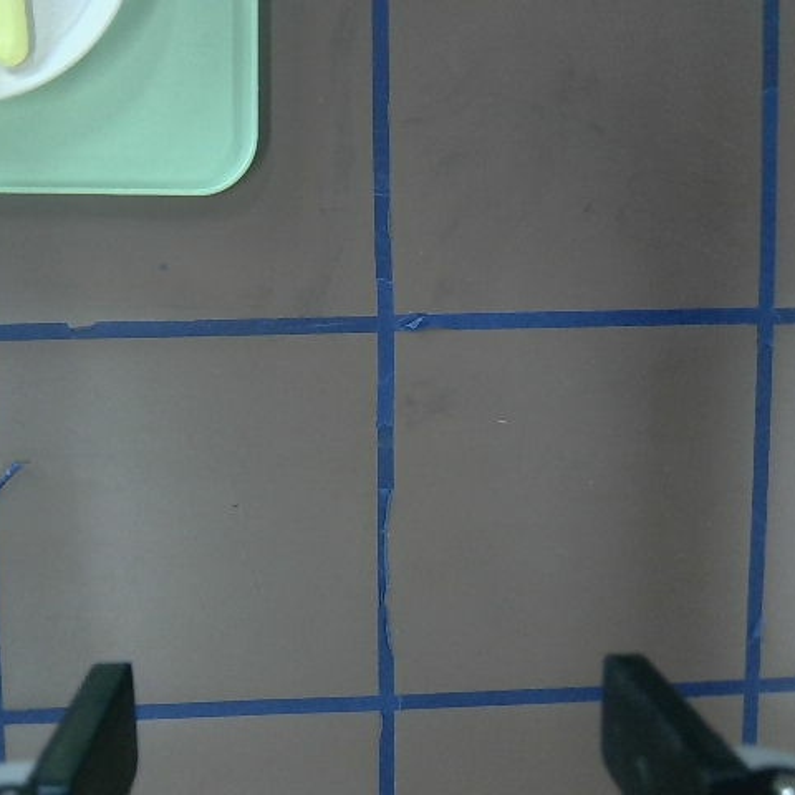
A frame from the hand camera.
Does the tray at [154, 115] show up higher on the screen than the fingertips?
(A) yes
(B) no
(A)
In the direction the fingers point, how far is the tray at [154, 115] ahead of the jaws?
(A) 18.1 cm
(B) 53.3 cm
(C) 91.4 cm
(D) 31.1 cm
(D)
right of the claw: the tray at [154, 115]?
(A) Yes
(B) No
(B)
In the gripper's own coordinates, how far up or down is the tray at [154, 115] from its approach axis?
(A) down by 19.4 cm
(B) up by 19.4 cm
(B)
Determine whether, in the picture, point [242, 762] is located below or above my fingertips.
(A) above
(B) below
(B)
